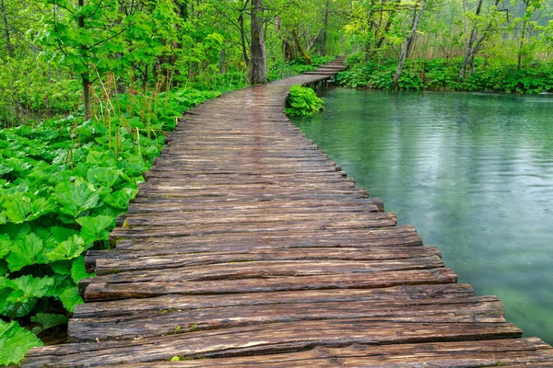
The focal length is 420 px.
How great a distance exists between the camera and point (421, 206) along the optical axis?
21.9 ft

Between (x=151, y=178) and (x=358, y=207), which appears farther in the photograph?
(x=151, y=178)

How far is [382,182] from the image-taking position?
796 cm

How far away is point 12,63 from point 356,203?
11135mm

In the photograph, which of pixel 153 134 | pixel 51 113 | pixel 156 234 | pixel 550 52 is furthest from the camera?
pixel 550 52

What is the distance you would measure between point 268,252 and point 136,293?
93 centimetres

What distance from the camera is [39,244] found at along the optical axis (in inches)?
118

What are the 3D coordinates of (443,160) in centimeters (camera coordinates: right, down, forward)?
(374, -52, 941)

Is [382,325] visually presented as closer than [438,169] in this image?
Yes

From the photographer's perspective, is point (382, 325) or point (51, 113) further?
point (51, 113)

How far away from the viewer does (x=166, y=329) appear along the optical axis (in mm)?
2104

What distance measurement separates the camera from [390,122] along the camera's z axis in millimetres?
14102

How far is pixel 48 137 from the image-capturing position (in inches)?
263

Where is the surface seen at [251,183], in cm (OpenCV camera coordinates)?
(-28, -1, 461)

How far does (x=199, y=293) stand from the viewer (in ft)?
8.00

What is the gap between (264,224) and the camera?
137 inches

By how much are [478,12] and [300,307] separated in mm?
25143

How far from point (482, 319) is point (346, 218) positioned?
5.12 feet

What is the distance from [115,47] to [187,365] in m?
5.83

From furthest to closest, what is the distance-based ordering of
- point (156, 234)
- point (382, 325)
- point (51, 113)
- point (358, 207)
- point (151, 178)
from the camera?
point (51, 113) → point (151, 178) → point (358, 207) → point (156, 234) → point (382, 325)

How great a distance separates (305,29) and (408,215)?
29.1 metres

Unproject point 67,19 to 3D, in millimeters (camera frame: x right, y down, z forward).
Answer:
(-2933, -2312, 5922)

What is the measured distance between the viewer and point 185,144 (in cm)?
639
